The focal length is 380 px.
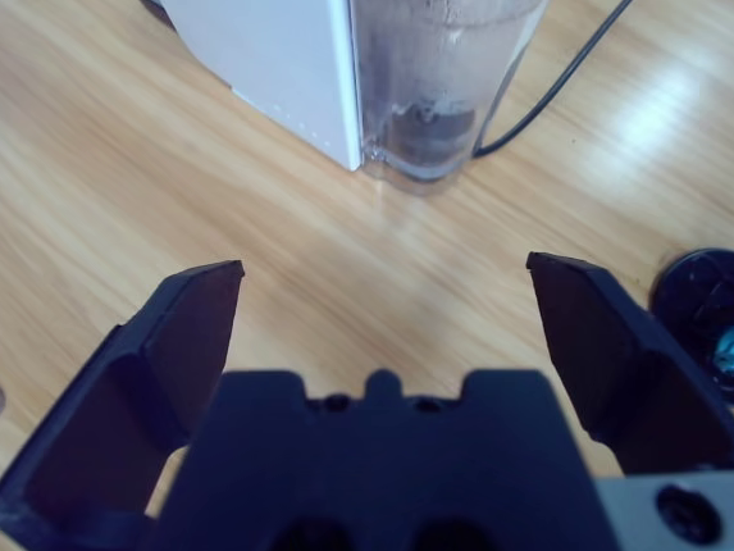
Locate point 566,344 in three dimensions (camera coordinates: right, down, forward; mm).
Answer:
(52, 18, 98)

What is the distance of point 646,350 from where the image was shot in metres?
0.070

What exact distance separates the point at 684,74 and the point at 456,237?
255 millimetres

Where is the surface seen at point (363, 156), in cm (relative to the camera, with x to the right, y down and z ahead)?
(-0.3, -8.6, 27.8)

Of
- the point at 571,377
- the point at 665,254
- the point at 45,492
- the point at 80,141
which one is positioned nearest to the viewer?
the point at 45,492

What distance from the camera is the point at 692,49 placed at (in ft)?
1.051

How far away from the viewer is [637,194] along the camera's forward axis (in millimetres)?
285

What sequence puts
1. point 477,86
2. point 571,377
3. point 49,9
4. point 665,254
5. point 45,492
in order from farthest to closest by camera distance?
point 49,9 > point 665,254 > point 477,86 > point 571,377 > point 45,492

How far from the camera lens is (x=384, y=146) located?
0.822 ft

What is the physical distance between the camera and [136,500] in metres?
0.074

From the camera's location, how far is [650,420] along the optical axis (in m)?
0.071

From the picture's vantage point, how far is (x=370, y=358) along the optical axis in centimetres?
25.7

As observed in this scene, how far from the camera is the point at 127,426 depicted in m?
0.073

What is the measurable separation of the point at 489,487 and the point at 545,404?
0.050ft

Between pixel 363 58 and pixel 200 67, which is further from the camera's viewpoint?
pixel 200 67

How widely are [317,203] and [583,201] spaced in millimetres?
203

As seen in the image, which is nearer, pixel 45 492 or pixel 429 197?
pixel 45 492

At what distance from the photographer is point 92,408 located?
64 millimetres

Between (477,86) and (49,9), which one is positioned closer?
(477,86)

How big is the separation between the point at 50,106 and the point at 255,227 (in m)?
0.206

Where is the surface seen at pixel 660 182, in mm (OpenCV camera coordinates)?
(229, -73, 287)

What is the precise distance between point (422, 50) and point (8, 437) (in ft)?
1.109

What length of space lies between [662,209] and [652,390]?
0.920 ft
